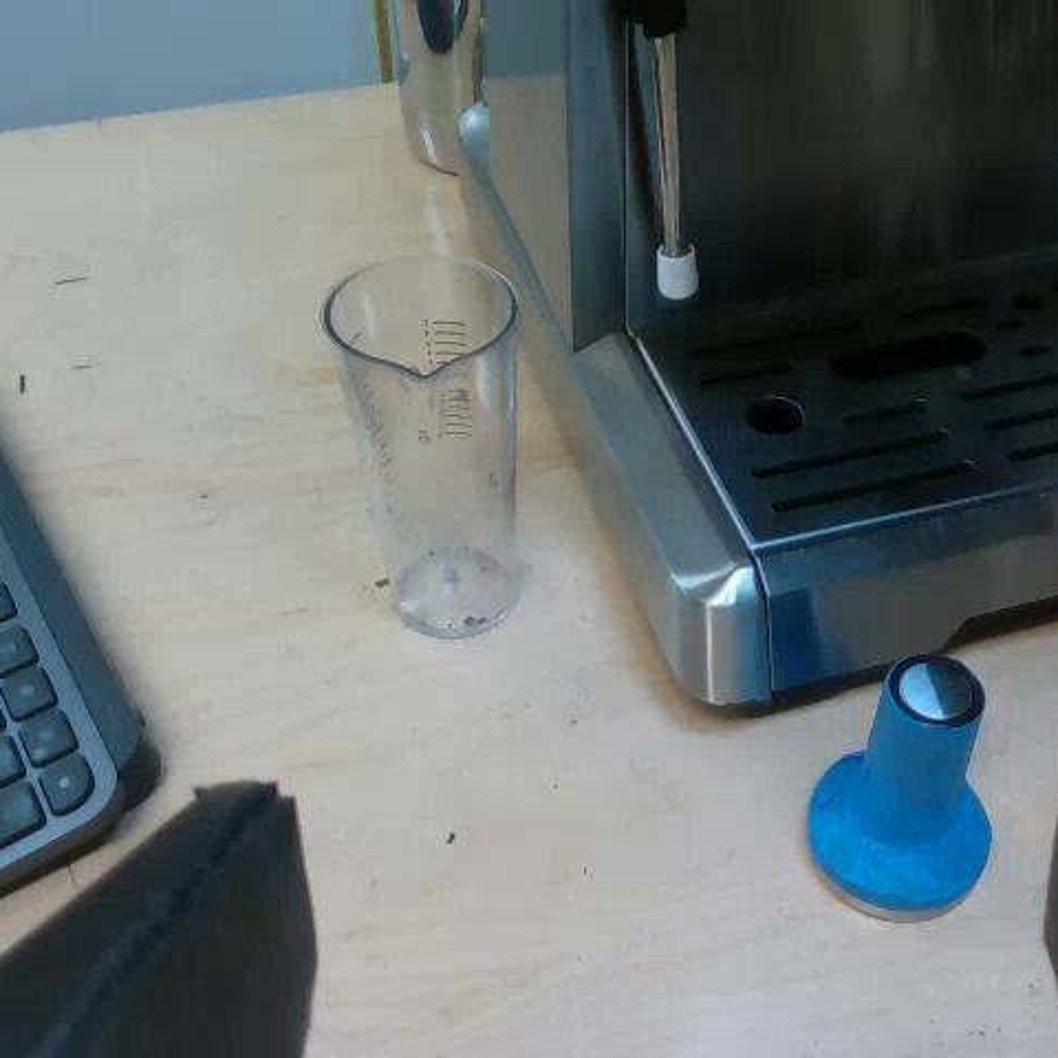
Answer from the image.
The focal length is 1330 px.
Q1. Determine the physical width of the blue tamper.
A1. Somewhere near 45mm.

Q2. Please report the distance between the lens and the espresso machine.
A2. Around 384mm.

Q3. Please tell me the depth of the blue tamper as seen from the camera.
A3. 347mm, roughly.

